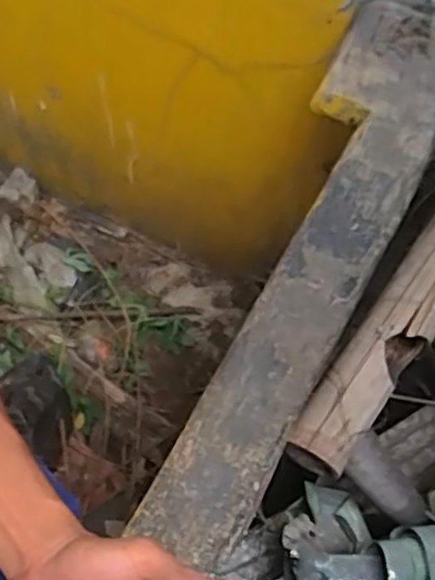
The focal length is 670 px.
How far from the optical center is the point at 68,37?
1247mm

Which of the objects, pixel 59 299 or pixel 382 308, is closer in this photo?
pixel 382 308

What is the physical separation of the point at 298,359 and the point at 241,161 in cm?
67.7

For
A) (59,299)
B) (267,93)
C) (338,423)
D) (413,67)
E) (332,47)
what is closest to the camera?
(338,423)

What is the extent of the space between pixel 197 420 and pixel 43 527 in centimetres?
29.0

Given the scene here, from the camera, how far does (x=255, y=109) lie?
3.856ft

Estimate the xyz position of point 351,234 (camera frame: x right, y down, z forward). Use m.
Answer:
(0.139, -0.054, 0.777)

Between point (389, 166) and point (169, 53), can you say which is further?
point (169, 53)

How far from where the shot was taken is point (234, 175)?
1.333 metres

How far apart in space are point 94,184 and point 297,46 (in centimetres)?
71.2

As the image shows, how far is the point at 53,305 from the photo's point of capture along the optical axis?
146.5 cm

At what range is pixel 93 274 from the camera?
1503mm

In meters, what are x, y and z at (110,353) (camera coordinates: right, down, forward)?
(-0.233, 0.140, 1.446)

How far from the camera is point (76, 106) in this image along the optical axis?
1.379 metres

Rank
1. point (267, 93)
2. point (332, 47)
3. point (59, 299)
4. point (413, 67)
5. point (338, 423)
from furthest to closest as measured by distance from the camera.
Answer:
1. point (59, 299)
2. point (267, 93)
3. point (332, 47)
4. point (413, 67)
5. point (338, 423)

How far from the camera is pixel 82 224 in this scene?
165.3 centimetres

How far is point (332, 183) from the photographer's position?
80.4 centimetres

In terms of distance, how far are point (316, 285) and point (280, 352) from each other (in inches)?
3.50

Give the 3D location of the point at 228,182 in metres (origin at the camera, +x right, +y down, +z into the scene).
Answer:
(0.014, -0.197, 1.355)

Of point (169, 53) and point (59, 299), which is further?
point (59, 299)

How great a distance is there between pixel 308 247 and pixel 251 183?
596mm

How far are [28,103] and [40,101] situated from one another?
0.146 ft

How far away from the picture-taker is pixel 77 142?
146.9cm
